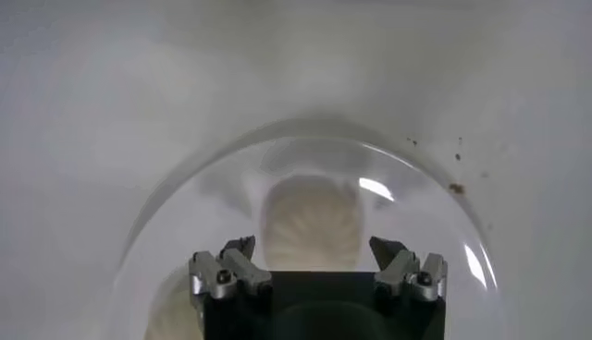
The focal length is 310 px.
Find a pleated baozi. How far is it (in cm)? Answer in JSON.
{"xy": [312, 223], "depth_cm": 26.0}
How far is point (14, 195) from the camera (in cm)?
24.2
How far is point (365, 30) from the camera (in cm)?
28.8
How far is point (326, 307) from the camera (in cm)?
13.8
